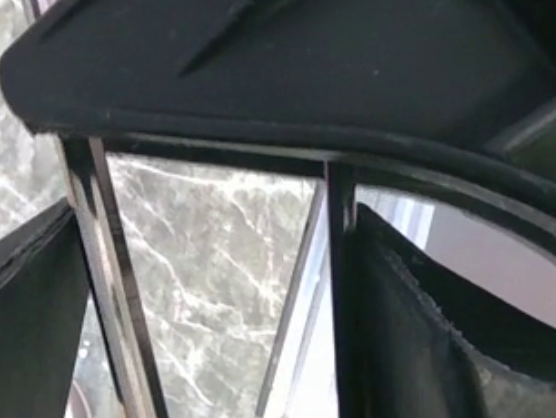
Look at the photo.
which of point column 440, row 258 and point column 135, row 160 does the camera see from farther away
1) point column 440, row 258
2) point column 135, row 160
1
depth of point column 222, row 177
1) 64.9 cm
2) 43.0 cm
2
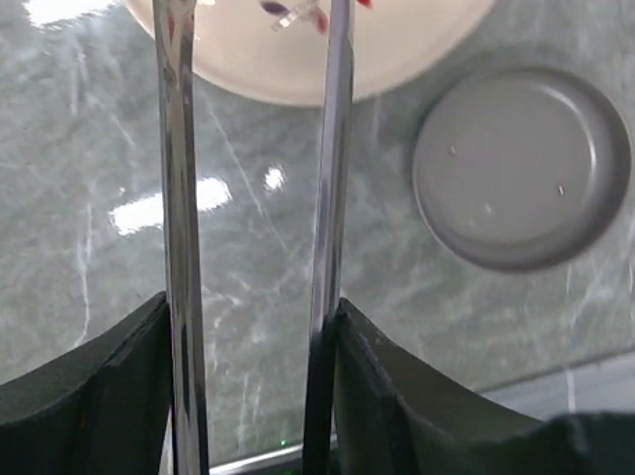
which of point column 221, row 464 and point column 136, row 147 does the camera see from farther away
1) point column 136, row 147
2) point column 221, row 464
2
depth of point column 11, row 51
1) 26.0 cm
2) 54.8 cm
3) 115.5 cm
1
